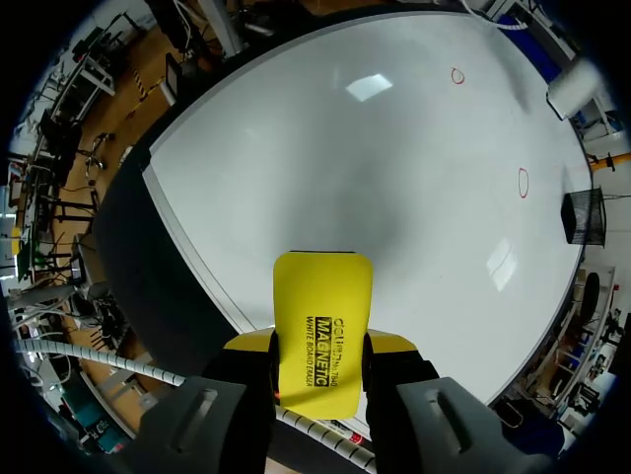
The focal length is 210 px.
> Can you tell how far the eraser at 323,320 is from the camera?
About 88 millimetres
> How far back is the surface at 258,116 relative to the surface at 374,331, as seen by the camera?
About 70 millimetres
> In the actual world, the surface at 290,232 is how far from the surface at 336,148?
About 82 millimetres
